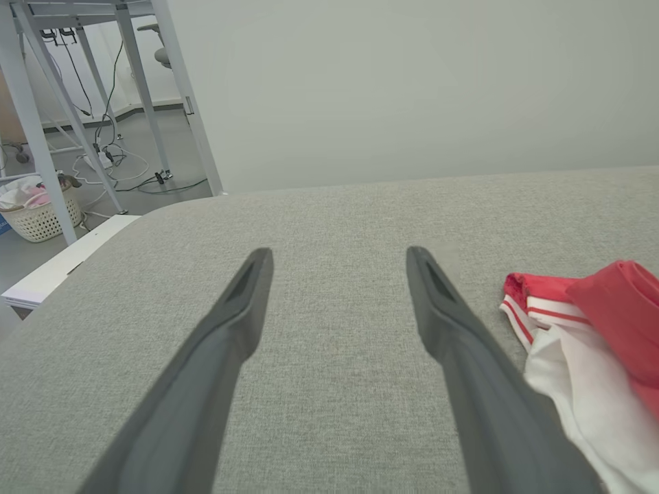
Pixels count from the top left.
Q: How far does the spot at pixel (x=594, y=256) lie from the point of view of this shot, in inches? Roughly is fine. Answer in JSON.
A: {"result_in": 11}
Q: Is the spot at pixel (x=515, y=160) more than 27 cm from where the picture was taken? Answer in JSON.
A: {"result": true}
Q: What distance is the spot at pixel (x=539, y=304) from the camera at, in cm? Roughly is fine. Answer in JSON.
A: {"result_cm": 22}
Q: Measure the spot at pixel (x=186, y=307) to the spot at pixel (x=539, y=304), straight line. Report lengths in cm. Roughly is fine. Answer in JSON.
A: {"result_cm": 27}
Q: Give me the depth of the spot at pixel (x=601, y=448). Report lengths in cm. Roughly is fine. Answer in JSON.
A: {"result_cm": 17}
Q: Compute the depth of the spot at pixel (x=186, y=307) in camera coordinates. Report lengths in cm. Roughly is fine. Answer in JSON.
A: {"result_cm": 29}
